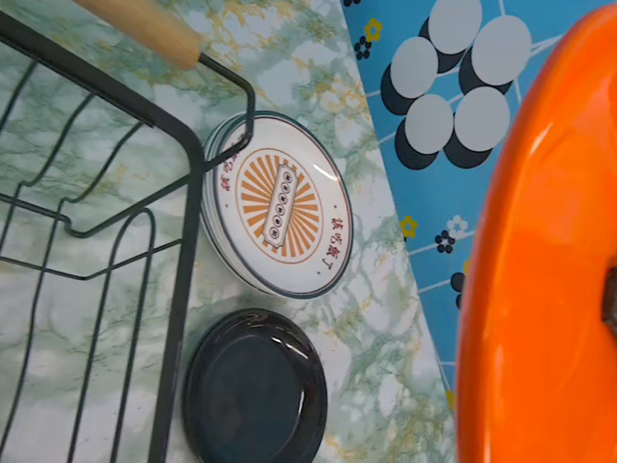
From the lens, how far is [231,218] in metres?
0.433

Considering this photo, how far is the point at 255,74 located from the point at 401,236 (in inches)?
11.07

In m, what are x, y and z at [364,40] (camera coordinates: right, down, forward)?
(0.090, -0.272, 0.754)

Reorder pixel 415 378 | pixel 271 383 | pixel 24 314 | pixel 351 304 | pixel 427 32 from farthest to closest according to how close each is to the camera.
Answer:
pixel 427 32, pixel 415 378, pixel 351 304, pixel 271 383, pixel 24 314

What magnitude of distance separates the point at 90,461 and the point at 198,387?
8.8cm

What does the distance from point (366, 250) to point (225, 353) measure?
25.7cm

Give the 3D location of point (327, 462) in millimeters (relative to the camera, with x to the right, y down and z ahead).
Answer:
(22, 225, 478)

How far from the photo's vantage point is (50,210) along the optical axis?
367 millimetres

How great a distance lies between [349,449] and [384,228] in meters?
0.274

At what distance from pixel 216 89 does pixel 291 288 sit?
0.206m

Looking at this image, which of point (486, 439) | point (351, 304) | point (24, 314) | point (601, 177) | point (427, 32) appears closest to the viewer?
point (486, 439)

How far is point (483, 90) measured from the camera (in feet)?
2.082

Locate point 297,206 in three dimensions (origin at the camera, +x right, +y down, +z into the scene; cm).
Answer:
(-0.9, -2.3, 50.1)

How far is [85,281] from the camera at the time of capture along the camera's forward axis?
36.9 centimetres

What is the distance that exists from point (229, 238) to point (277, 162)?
11.3 cm

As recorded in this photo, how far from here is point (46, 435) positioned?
0.324 metres

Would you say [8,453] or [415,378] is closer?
[8,453]

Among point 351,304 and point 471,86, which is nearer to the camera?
point 351,304

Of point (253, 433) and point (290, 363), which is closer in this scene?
point (253, 433)

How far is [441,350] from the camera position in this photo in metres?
0.707

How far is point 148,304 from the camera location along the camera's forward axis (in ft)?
1.304

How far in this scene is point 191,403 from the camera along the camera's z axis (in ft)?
1.231

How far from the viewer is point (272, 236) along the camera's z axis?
1.536ft
